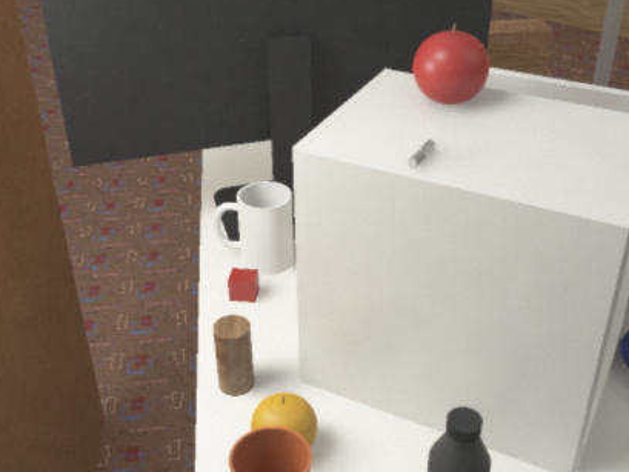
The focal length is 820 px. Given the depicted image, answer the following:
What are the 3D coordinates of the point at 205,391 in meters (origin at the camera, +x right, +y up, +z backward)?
(-0.126, -0.179, -0.943)

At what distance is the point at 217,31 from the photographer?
1.09 meters

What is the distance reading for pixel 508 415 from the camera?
0.83 m

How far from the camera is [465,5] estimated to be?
1171mm

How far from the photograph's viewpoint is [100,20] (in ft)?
3.42

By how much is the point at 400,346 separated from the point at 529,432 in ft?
0.51

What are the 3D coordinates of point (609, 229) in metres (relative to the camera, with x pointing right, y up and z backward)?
(0.244, 0.005, -0.674)

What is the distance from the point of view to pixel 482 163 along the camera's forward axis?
76.0cm

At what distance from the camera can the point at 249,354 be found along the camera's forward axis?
91.6 cm

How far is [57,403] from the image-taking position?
1509 millimetres

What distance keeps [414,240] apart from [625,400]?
1.143 feet

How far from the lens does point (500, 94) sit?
0.89 m

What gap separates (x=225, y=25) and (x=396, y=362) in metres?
0.51

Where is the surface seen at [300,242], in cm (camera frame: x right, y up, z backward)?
(-1.4, -0.6, -84.3)

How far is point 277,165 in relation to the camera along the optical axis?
119.3 centimetres
